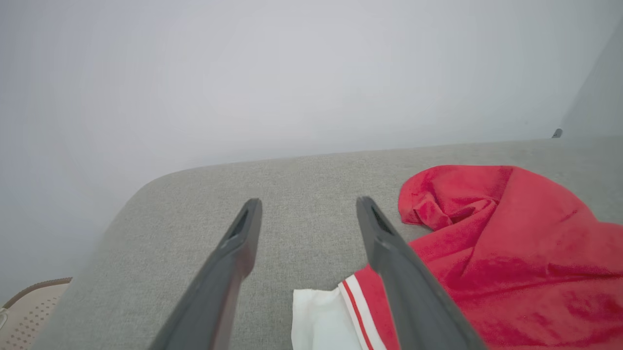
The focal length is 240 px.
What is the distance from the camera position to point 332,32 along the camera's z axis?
1.479 feet

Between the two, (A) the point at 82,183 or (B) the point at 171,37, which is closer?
(B) the point at 171,37

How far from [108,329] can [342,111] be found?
1.685 ft

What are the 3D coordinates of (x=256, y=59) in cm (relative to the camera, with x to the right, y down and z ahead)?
(-10.6, -21.4, 46.4)

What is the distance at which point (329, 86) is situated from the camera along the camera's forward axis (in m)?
0.509

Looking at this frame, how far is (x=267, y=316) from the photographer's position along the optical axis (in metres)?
0.229

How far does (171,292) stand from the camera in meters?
0.260

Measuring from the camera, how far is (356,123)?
56.4cm

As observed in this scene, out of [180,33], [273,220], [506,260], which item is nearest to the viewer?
[506,260]

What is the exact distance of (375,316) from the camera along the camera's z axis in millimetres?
201

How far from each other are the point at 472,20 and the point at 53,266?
1.237m

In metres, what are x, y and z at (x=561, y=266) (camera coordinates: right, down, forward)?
(0.227, 0.089, 0.202)

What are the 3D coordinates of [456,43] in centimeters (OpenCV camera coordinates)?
(30.0, -25.7, 47.7)

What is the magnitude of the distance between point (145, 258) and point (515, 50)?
776 mm

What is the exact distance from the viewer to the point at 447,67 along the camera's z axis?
19.81 inches

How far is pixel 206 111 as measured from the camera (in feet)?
1.678

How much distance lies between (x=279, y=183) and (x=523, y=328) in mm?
326

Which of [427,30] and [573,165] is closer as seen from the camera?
[573,165]

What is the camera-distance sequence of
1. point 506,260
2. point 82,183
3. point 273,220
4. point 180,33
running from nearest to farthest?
point 506,260, point 273,220, point 180,33, point 82,183

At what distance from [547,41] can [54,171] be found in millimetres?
1154

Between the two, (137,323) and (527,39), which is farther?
(527,39)

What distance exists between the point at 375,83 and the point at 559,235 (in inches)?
15.70

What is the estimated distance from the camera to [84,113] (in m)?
0.475
